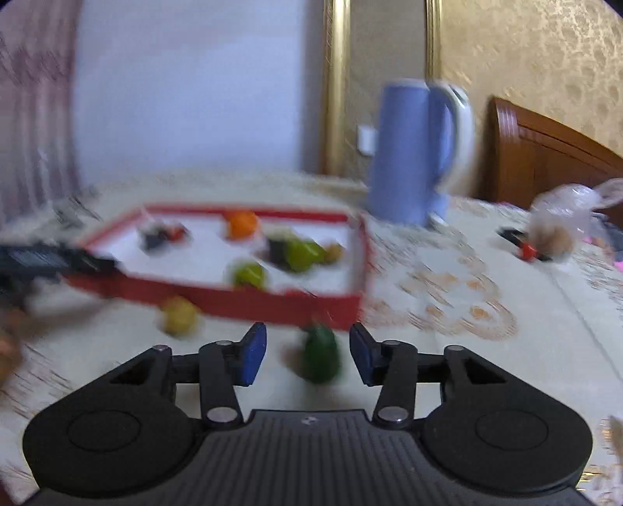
Q1. When packing a bag, which of the green avocado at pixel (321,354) or the blue kettle is the less bulky item to fit in?
A1. the green avocado

Q2. If this photo were converted to a disparity image with closer points shown lighter, which would be lighter, the green avocado or the blue kettle?
A2. the green avocado

Q3. So that the arms' paths don't cross, which object should the right-hand arm in the image handle, the green avocado or the blue kettle?
A3. the blue kettle

Q4. If this photo were flipped horizontally, left to right, would the blue kettle be on the right or left side of the green avocado?
A4. left

Q5. When sorting by increasing size, is it an error if the blue kettle comes later than the green avocado?
A5. no

Q6. Which of the blue kettle or the green avocado would a wiper moving upward from the image's bottom border reach sooner?
A6. the green avocado

